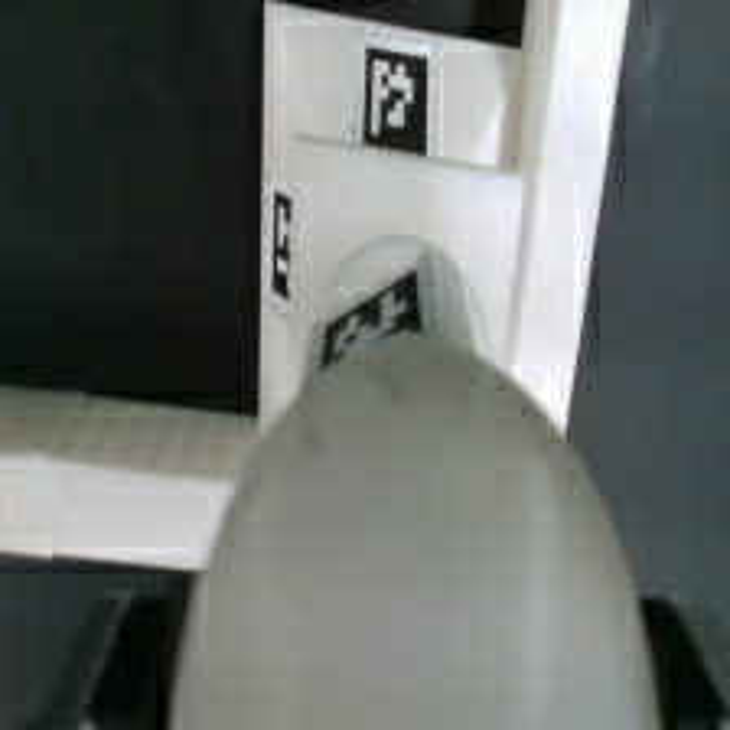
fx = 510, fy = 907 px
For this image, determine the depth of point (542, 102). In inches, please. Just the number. 6.2
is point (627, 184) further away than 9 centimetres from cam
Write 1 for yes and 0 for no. 1
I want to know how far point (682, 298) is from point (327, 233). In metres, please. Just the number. 0.151
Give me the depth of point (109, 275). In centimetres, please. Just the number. 18.7
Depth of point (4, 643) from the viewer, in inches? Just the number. 8.5
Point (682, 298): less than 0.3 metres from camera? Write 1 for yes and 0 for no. 1
